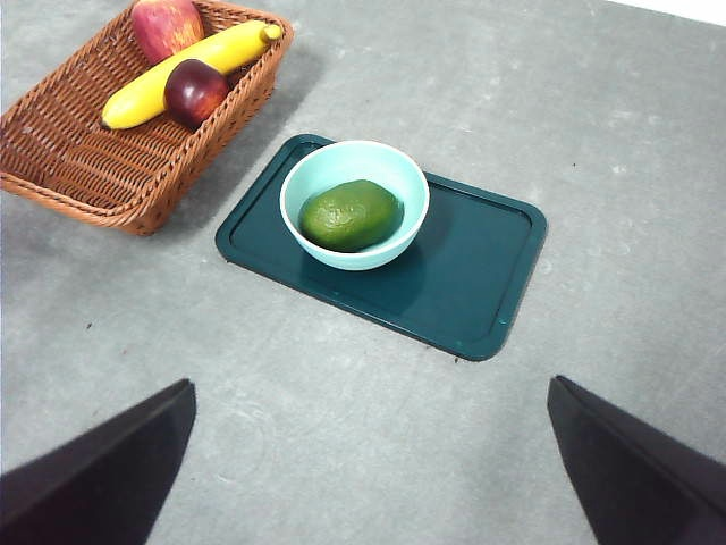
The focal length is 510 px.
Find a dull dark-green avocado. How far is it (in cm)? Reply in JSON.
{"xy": [348, 215], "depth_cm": 41.4}
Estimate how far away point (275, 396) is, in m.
0.390
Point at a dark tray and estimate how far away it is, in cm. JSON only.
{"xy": [477, 278], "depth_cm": 43.6}
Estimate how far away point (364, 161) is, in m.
0.452
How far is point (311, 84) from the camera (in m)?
0.585
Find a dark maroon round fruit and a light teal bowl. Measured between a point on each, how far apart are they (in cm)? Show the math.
Dark maroon round fruit: at (195, 90), depth ≈ 48.2 cm
Light teal bowl: at (354, 153), depth ≈ 44.7 cm
Gap across the image ≈ 16.4 cm
Depth gap = 48.2 - 44.7 = 3.5 cm
Total distance = √(gap across the image² + depth gap²) = √(16.4² + 3.5²) = 16.8 cm
